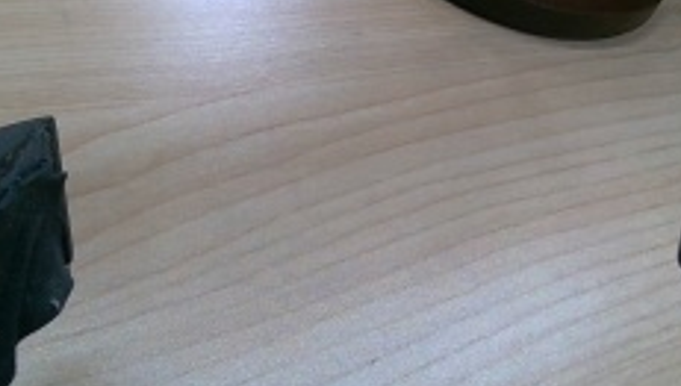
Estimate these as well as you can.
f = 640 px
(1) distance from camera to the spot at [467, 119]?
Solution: 17.5 centimeters
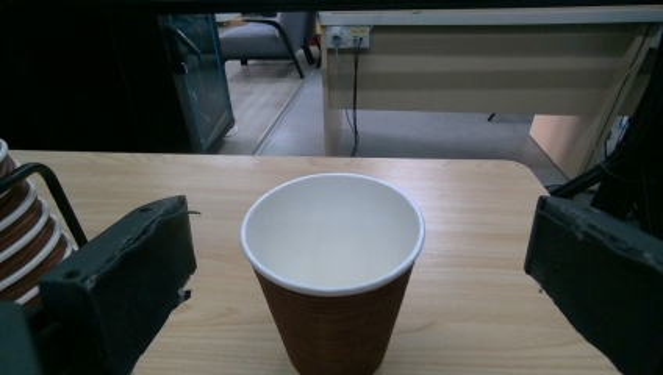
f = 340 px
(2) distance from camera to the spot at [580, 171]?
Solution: 152.0 centimeters
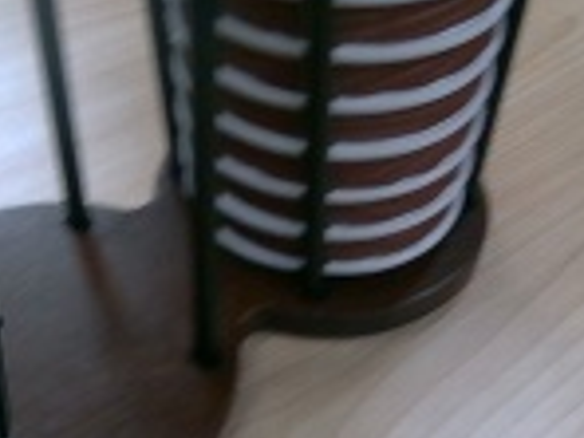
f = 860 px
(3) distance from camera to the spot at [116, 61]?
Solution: 34.6 centimeters
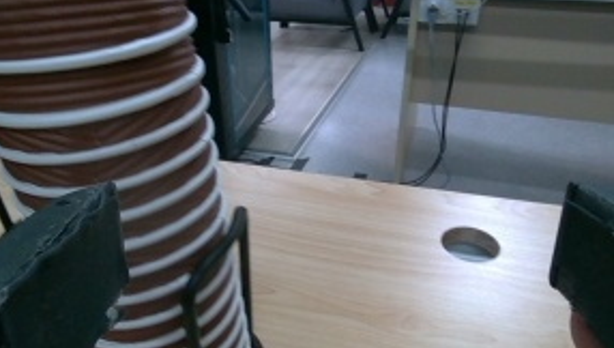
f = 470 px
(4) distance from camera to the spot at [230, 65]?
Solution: 167.2 centimeters
